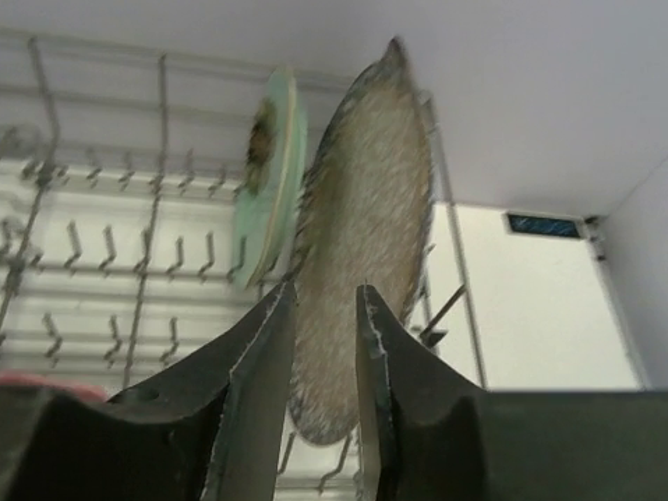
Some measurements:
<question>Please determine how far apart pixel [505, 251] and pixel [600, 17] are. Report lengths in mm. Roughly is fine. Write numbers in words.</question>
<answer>Two hundred eighty-four millimetres</answer>
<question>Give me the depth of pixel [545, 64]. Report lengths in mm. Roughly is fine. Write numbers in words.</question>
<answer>Five hundred twenty-three millimetres</answer>
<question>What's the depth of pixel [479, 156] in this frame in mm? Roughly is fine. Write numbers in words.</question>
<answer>Six hundred thirty-one millimetres</answer>
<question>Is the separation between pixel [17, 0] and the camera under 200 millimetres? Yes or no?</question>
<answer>No</answer>
